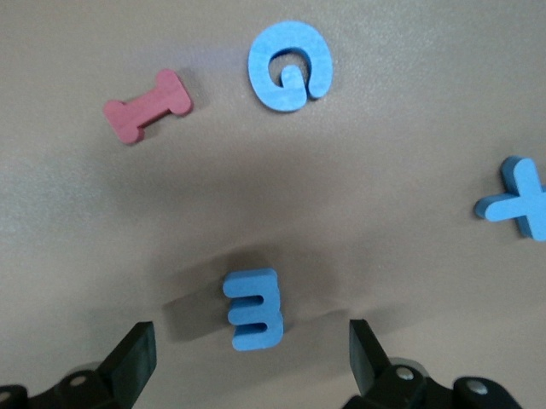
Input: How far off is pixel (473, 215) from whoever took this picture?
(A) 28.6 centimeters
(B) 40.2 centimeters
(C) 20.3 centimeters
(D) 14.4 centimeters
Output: D
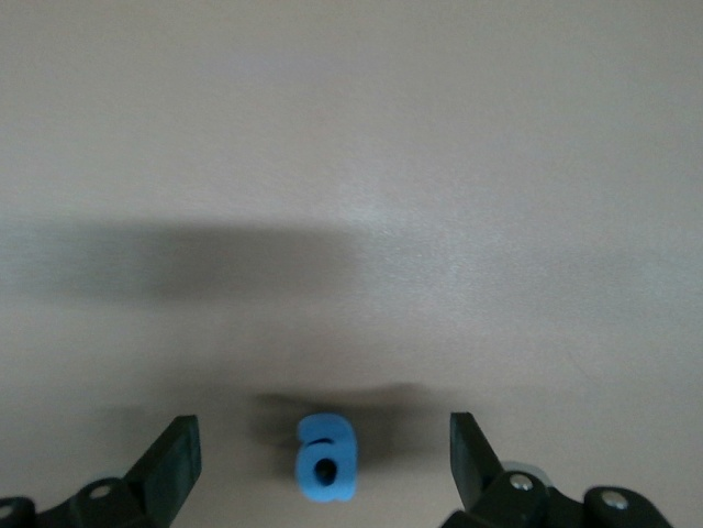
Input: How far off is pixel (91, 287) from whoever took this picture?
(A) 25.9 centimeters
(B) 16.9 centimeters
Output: B
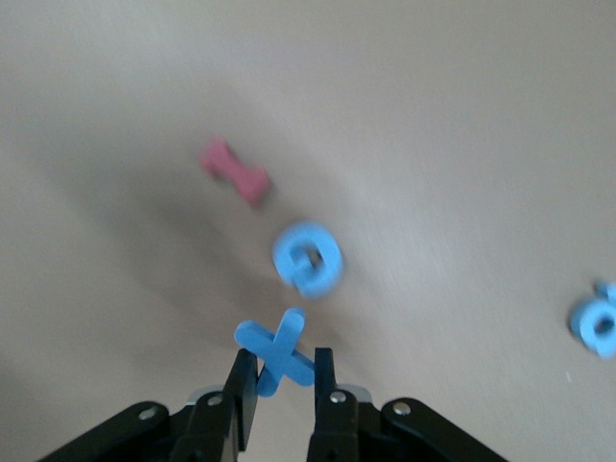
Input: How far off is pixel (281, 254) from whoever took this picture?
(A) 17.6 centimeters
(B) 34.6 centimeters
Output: A
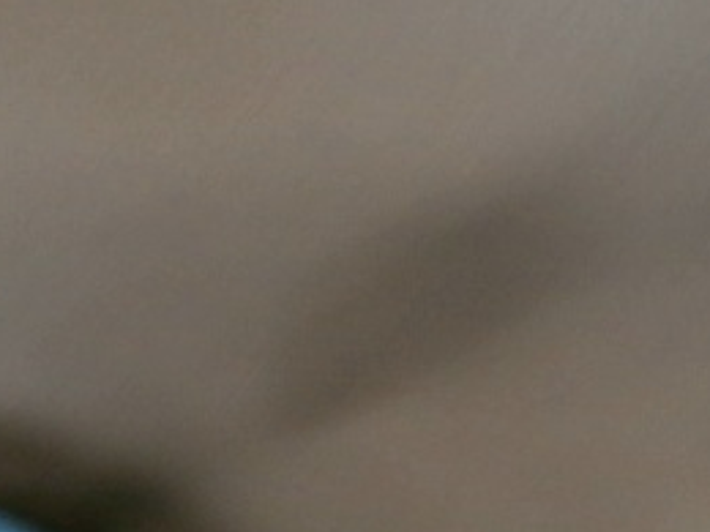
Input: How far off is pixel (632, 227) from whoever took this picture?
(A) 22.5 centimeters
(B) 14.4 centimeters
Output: A
